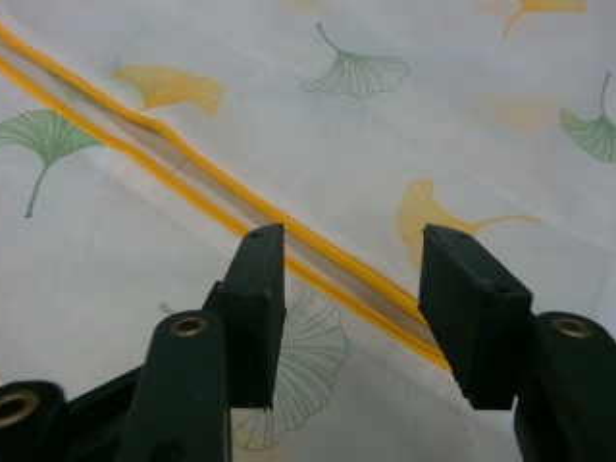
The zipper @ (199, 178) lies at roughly 17 cm from the camera.
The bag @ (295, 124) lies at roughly 19 cm from the camera.
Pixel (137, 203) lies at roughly 16 cm from the camera.
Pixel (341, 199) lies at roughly 17 cm from the camera.
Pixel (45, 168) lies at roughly 17 cm from the camera.
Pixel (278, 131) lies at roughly 18 cm from the camera.
